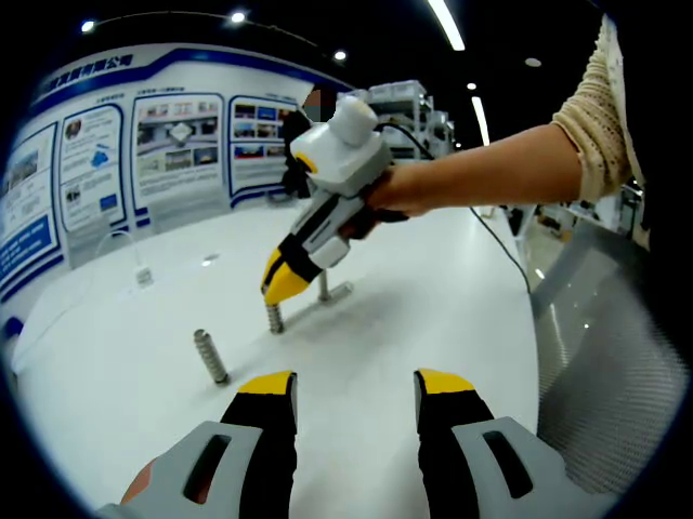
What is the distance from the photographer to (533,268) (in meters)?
1.984

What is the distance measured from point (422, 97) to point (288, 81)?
1612mm

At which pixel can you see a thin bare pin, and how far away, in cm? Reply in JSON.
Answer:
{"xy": [323, 283], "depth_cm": 29.6}

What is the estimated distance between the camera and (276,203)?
104.0 centimetres

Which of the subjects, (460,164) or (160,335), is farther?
(160,335)

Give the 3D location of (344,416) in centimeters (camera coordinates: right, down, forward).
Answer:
(-0.5, 11.5, 14.6)

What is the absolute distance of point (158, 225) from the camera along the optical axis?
0.732 metres

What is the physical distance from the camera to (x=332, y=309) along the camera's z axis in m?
0.281

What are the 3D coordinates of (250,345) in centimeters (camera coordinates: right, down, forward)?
(-10.6, 8.5, 21.5)

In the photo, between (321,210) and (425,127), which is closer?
(321,210)

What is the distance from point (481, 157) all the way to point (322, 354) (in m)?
0.237

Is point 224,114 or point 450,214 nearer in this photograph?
point 450,214

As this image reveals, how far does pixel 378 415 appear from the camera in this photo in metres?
0.146

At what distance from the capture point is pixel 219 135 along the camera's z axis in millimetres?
1689

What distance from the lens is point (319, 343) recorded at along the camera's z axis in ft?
0.739

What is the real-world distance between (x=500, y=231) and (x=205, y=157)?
7.578 ft

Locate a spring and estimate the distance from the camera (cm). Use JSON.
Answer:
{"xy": [211, 355], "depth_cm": 15.0}

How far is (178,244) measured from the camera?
558 millimetres

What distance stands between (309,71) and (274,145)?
1.257m
